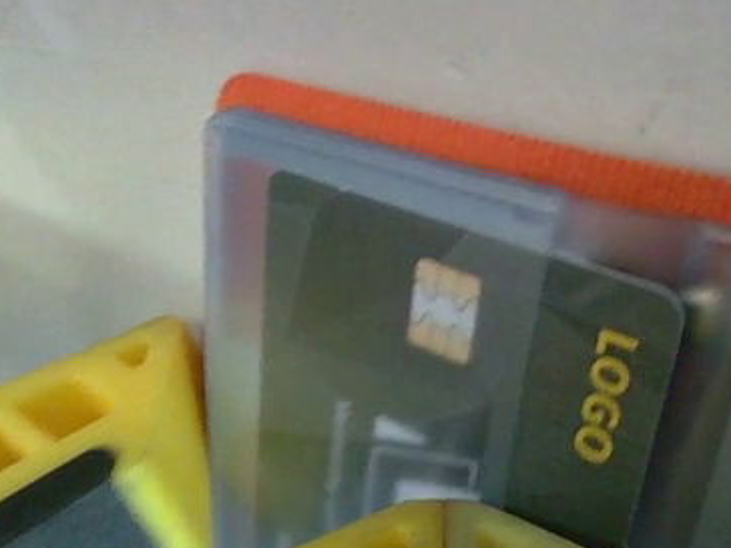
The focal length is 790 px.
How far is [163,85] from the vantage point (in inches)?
4.93

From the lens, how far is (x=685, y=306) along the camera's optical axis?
78 millimetres

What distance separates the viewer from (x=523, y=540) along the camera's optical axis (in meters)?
0.08

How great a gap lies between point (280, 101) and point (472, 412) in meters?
0.05

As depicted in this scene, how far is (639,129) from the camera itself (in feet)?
0.27

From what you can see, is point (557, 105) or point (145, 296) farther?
point (145, 296)

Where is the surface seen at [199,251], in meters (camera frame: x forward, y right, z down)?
(0.131, -0.027, -0.004)

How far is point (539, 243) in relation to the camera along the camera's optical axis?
0.08 meters

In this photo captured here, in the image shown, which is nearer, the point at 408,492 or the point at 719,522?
the point at 719,522

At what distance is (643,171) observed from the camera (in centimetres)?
8.2

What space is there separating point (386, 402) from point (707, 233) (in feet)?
0.15

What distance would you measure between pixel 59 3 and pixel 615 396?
11.1 cm

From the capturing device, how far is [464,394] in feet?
0.31

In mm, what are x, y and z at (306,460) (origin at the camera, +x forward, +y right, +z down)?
(113, -8, 26)

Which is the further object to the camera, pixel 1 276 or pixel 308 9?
pixel 1 276

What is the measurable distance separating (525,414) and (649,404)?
15 mm

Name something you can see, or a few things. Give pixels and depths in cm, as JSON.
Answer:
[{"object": "card holder", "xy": [637, 187], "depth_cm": 8.2}]

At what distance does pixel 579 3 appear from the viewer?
0.08m
